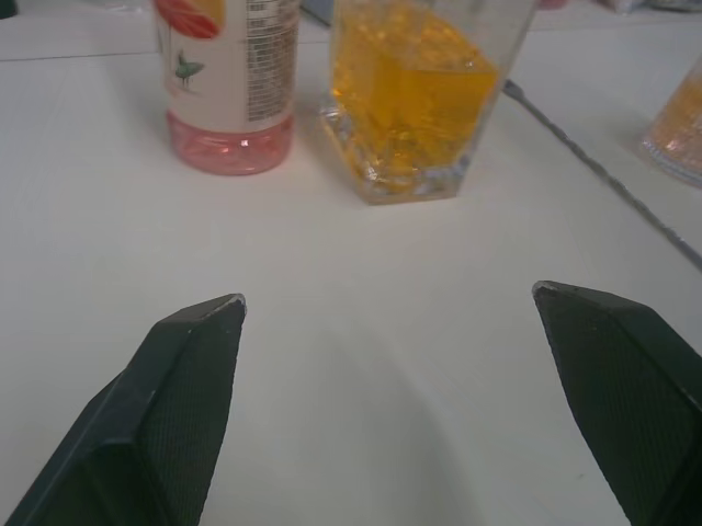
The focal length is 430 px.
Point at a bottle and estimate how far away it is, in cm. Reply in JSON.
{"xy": [227, 49], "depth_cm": 17.9}
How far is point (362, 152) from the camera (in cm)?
22.2
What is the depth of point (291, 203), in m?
0.21
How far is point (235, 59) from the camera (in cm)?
18.2
